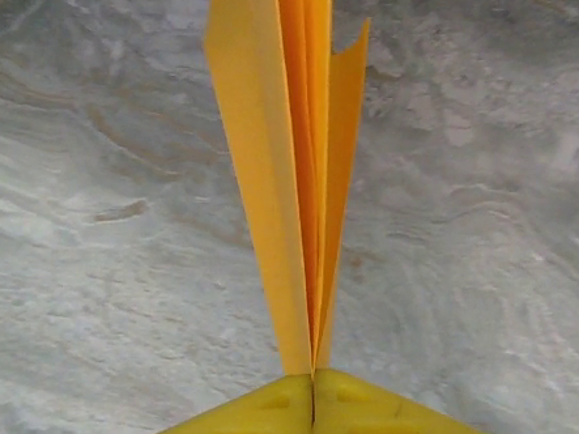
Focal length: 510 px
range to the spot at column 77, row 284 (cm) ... 23
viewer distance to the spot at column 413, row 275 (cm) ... 21
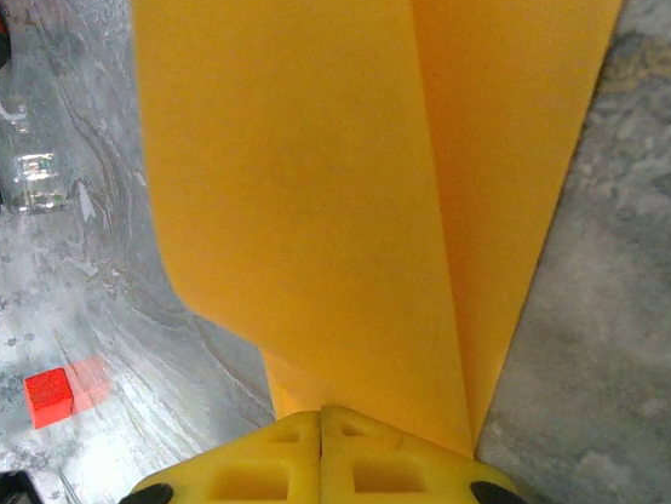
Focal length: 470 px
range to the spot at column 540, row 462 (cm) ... 6
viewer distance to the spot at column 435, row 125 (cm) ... 6
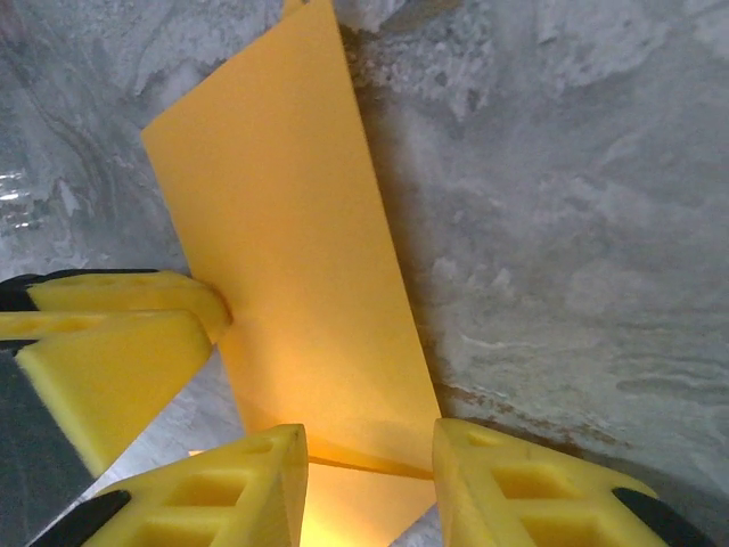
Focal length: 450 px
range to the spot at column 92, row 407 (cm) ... 10
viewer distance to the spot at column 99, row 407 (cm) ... 10
